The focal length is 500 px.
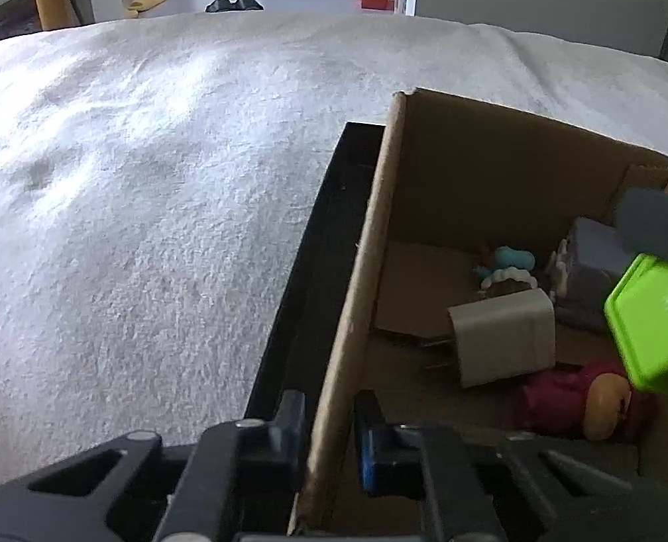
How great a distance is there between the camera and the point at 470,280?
0.244 m

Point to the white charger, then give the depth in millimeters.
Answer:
(505, 336), 188 millimeters

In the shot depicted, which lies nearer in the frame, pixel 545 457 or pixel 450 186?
pixel 545 457

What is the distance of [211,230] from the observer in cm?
27.9

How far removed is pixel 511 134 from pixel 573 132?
29 mm

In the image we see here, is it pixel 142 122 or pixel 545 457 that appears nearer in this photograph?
pixel 545 457

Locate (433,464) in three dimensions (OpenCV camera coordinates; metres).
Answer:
(0.018, 0.034, 0.083)

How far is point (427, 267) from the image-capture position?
0.249m

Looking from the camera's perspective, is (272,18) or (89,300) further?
(272,18)

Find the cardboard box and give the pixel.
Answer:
(362,269)

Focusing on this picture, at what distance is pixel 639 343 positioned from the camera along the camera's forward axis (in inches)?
4.63

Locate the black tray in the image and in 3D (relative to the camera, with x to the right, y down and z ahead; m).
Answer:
(316, 240), at (-0.009, -0.015, 0.251)

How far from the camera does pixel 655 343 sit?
0.365 ft

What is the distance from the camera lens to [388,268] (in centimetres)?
24.7

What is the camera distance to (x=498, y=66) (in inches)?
18.99

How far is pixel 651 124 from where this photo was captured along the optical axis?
1.352ft

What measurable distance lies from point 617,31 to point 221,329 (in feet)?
5.253

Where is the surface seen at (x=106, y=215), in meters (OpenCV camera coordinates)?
(-0.144, -0.036, 0.290)

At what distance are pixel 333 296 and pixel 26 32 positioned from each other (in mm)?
1292

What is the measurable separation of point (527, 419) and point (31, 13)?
4.693 feet
